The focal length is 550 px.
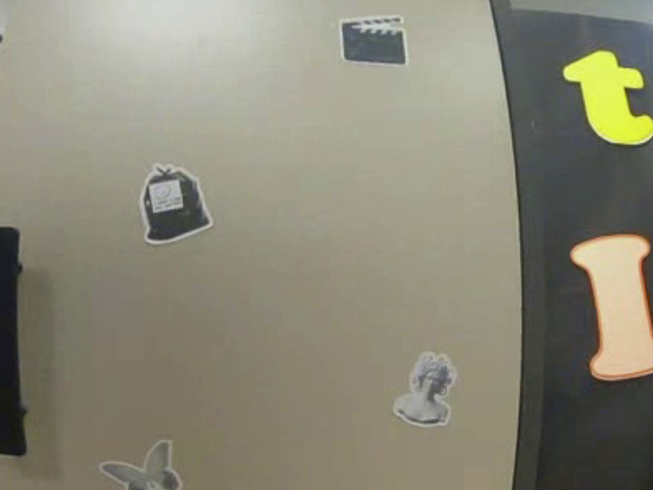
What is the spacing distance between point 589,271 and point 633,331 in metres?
0.154

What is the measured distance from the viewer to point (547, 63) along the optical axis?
1.087 meters

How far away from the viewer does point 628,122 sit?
3.373ft

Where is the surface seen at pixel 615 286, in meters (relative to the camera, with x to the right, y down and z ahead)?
(0.540, 0.079, 0.883)

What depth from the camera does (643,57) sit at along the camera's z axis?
110.3 centimetres

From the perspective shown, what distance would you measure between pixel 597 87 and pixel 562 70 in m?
0.092

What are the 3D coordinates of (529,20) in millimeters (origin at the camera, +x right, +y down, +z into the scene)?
(502, -636, 1141)

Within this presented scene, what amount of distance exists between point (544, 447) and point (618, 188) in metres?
0.595

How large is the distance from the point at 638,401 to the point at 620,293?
0.230m

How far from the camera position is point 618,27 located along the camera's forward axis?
1.143 metres

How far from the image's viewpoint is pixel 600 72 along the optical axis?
108.3cm

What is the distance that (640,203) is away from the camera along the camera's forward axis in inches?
37.33

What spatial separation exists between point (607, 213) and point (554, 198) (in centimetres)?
11.8

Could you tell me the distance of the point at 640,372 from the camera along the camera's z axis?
821mm

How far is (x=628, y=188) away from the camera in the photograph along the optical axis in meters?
0.963

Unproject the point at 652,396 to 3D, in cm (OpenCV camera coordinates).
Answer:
(60.2, 30.1, 80.4)

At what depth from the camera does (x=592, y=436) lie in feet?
2.593
